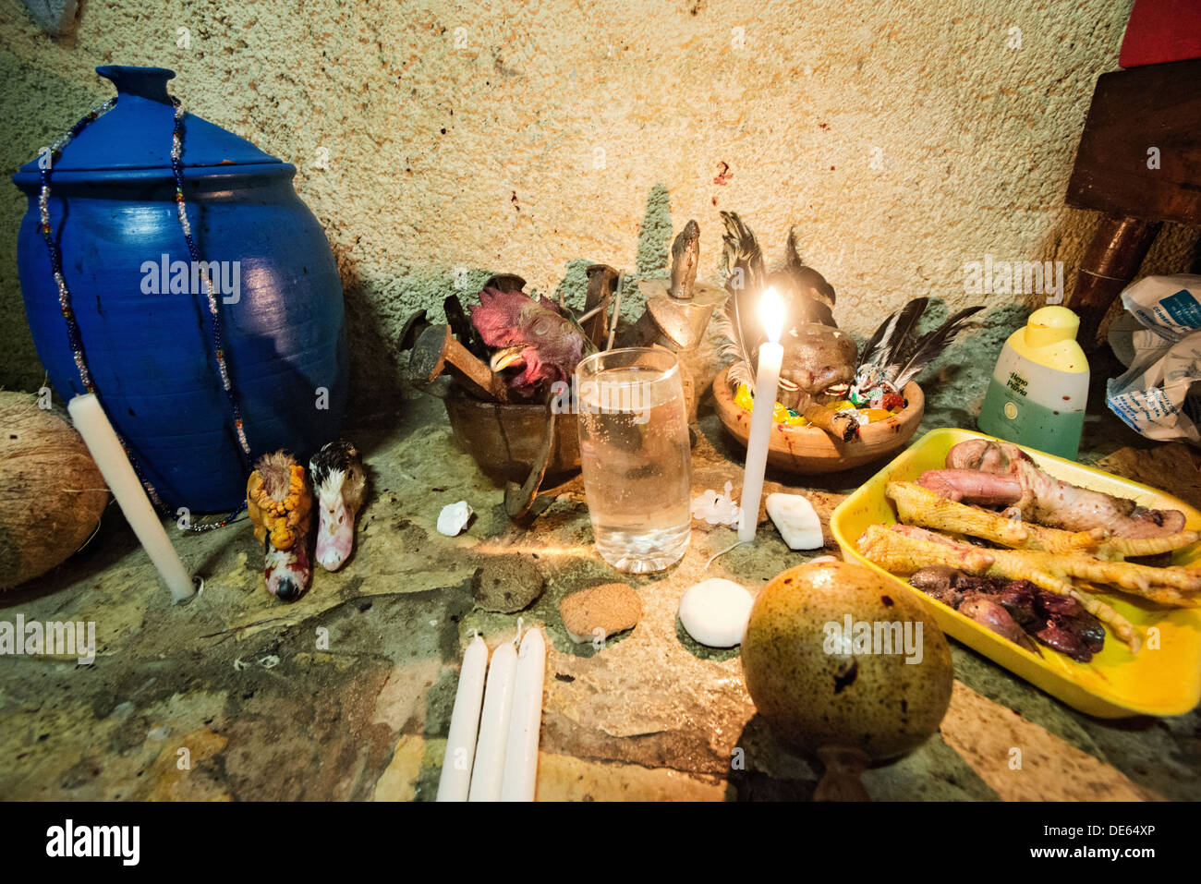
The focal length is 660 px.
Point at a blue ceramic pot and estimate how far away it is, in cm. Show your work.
Location: (164, 305)
Endpoints: (100, 67), (244, 496)
Size in pixels = sqrt((244 - 100)**2 + (496 - 67)**2) = 453 px
True size ~ 35.5 cm
Distance from the camera = focal length * true size / size in pixels = 660 * 35.5 / 453 = 51.7 cm
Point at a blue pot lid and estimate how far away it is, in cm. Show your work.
Location: (148, 132)
Endpoints: (25, 163), (285, 163)
Size in pixels = 285 - 25 = 260 px
True size ~ 19.7 cm
Distance from the camera = focal length * true size / size in pixels = 660 * 19.7 / 260 = 50.0 cm
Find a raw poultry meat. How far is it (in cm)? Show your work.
Location: (1040, 494)
Endpoints: (928, 470), (1182, 530)
Size in pixels = sqrt((1182 - 928)**2 + (530 - 470)**2) = 261 px
True size ~ 18.4 cm
Distance from the camera = focal length * true size / size in pixels = 660 * 18.4 / 261 = 46.5 cm
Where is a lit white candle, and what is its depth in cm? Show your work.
Location: (763, 411)
Endpoints: (746, 538), (775, 291)
Size in pixels = sqrt((775 - 746)**2 + (538 - 291)**2) = 249 px
True size ~ 17.0 cm
Distance from the camera = focal length * true size / size in pixels = 660 * 17.0 / 249 = 45.1 cm
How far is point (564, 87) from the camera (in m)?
0.609
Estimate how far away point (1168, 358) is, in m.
0.553
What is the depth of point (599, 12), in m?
0.580
